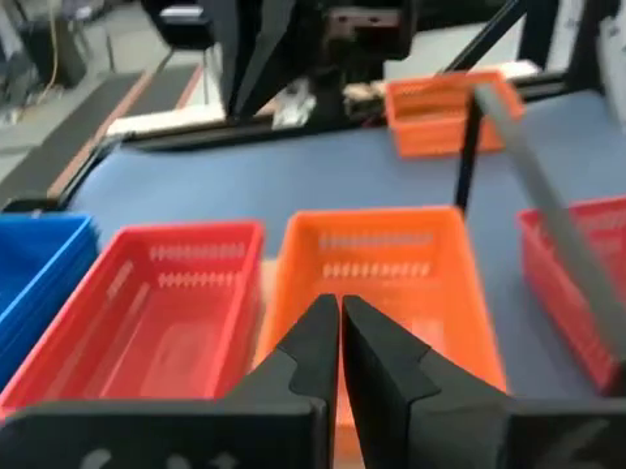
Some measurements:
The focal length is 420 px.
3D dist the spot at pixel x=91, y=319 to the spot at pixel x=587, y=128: 23.1 in
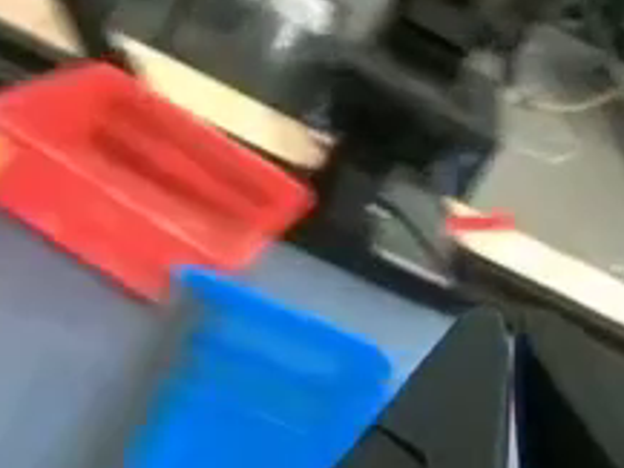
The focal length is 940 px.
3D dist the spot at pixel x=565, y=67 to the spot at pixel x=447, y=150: 166.0 in
